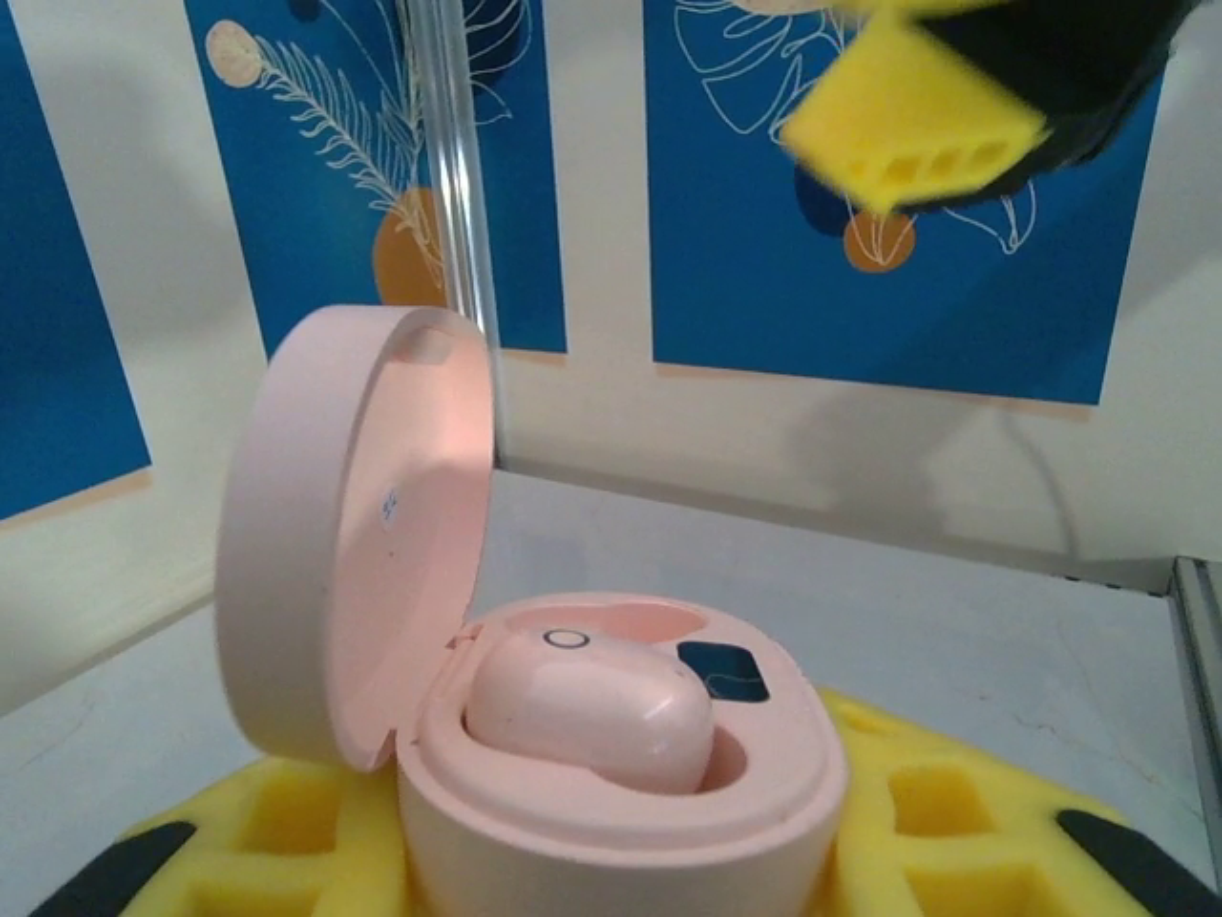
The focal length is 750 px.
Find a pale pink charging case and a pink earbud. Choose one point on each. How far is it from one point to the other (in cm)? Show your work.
Pale pink charging case: at (554, 849), depth ≈ 5.1 cm
Pink earbud: at (608, 705), depth ≈ 6.1 cm
Difference in the image plane ≈ 0.7 cm
Depth difference = 6.1 - 5.1 = 1.0 cm
Distance = √(difference in the image plane² + depth difference²) = √(0.7² + 1.0²) = 1.2 cm
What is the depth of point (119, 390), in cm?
58.1
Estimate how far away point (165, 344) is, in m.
0.607
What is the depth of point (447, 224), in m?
0.859
